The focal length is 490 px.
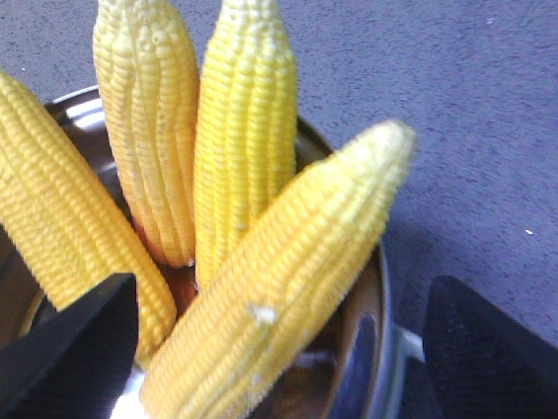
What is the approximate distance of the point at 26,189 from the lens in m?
0.24

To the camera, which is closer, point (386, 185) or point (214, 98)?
point (386, 185)

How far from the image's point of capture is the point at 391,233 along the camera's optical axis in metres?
0.36

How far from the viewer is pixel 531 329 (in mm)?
312

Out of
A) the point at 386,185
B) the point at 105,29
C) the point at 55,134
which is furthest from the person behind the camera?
the point at 55,134

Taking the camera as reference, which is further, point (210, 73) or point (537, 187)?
point (537, 187)

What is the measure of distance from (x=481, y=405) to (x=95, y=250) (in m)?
0.20

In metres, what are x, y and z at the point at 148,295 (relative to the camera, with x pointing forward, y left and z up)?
(0.236, 0.062, -0.041)

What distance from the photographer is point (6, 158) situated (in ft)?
0.77

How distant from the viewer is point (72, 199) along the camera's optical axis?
9.55 inches

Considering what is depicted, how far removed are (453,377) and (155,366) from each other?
0.18 meters

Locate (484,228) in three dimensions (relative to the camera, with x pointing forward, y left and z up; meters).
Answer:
(0.348, -0.146, -0.014)

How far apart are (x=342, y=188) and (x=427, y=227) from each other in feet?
0.66

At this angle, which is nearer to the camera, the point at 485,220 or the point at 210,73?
the point at 210,73

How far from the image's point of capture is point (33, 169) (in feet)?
0.78

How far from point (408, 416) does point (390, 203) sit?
0.581 ft

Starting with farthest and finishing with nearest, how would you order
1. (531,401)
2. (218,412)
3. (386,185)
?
1. (218,412)
2. (386,185)
3. (531,401)

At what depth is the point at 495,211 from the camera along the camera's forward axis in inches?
13.89

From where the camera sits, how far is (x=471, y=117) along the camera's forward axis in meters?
0.39

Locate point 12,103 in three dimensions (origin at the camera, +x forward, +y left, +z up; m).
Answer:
(0.238, 0.128, 0.051)

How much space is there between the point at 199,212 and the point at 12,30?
439 mm

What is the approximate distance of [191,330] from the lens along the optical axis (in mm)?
220

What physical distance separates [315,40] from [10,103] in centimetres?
29.9
